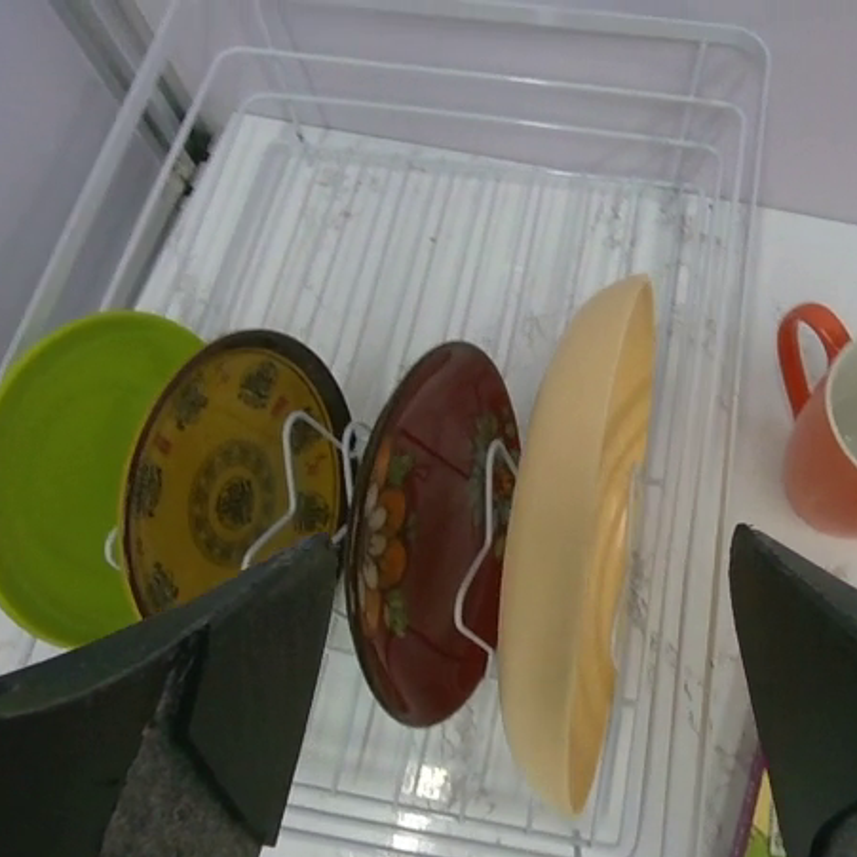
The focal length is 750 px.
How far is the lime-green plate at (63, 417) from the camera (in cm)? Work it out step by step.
Real size ≈ 12.9 cm
Edge pixels: (31, 631), (104, 314)
Size in pixels = √((104 − 31)² + (631 − 314)²) = 325 px
Depth = focal length × real size / size in pixels = 750 × 12.9 / 325 = 29.8 cm
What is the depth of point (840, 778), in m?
0.095
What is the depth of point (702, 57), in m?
0.377
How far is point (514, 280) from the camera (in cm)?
45.2
